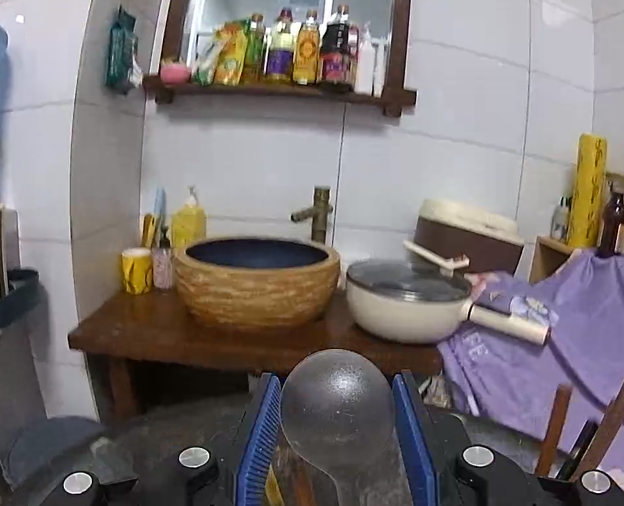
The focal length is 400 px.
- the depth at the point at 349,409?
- 11.6 cm.
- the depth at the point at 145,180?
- 112.7 cm.
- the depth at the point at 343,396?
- 11.8 cm.
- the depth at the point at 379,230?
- 119.0 cm.
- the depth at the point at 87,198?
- 81.4 cm.
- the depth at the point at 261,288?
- 75.9 cm.
